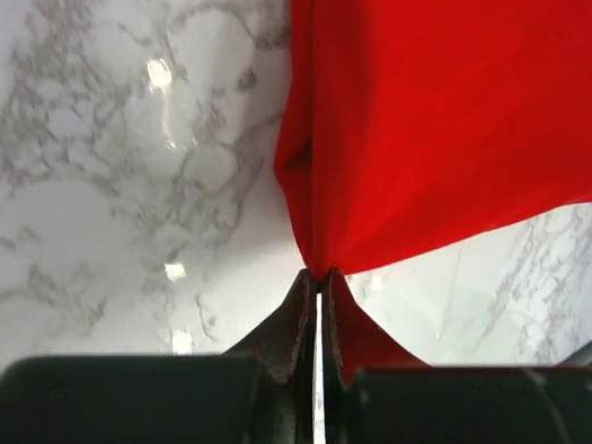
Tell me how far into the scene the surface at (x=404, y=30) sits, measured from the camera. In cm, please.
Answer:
Approximately 14.5 centimetres.
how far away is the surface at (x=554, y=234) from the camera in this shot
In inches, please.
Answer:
Around 11.7 inches.
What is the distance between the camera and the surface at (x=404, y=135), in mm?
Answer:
Around 161 millimetres.
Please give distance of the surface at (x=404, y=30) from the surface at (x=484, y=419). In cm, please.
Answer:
14.1 centimetres or so.
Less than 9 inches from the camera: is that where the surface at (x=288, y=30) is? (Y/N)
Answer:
Y
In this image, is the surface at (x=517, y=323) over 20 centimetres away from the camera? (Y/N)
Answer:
Y
